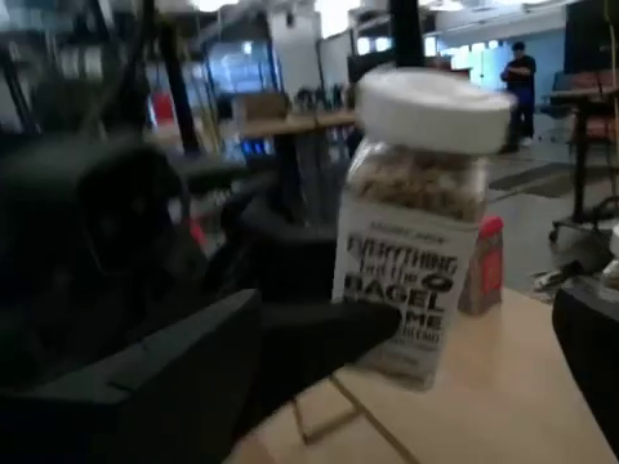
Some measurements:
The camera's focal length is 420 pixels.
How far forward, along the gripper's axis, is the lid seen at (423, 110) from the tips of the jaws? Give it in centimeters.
2.2
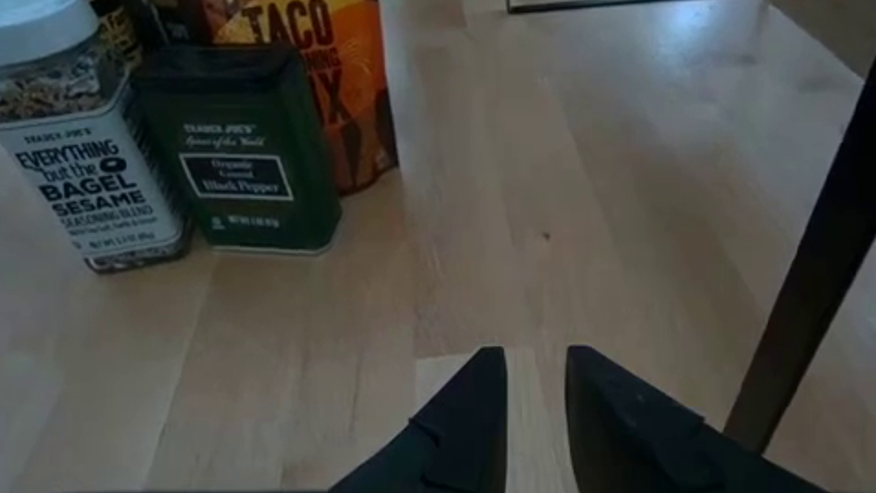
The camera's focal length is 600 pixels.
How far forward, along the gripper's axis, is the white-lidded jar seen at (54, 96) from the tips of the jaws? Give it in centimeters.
11.7
